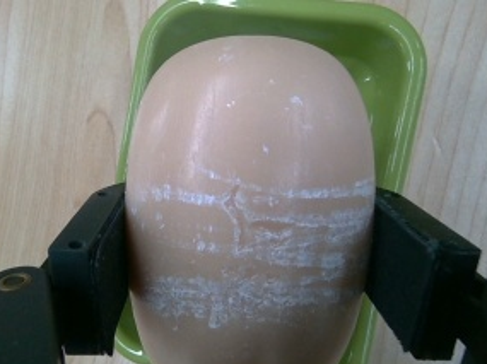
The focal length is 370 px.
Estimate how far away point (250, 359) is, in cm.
8.1
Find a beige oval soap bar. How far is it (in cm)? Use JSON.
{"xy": [252, 170], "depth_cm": 7.4}
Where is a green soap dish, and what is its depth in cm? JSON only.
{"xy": [357, 29], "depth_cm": 11.4}
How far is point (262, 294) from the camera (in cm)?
7.8
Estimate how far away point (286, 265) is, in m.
0.077
